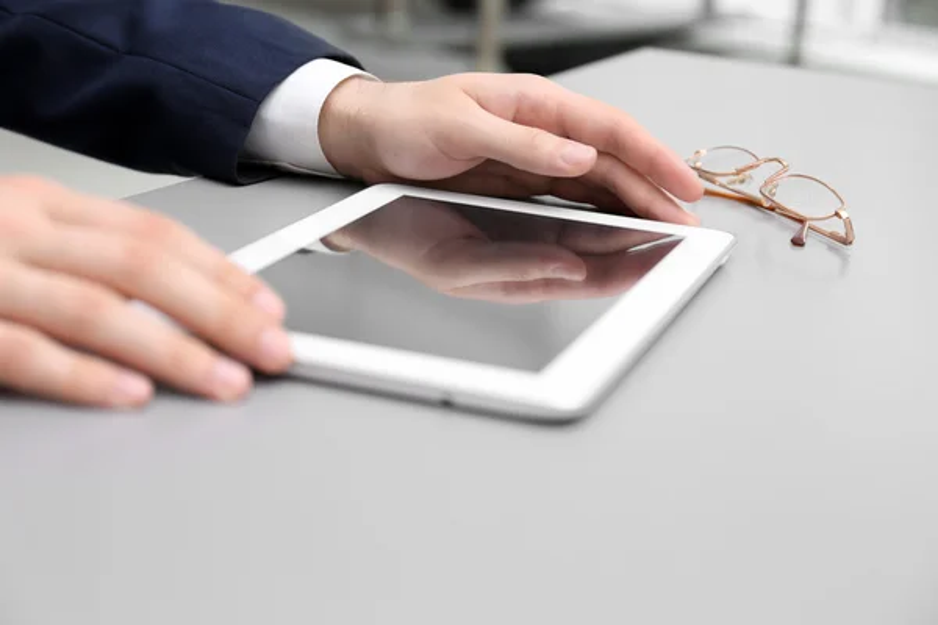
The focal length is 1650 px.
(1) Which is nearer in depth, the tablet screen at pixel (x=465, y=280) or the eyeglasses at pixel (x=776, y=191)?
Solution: tablet screen
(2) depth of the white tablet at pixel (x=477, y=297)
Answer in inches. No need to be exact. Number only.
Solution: 28
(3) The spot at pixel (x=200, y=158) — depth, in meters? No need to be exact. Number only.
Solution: 0.91
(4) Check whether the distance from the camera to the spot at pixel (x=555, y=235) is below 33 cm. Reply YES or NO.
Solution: NO
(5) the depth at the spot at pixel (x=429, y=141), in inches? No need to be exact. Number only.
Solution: 34
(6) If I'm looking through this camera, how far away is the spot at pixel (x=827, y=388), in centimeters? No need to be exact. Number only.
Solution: 67
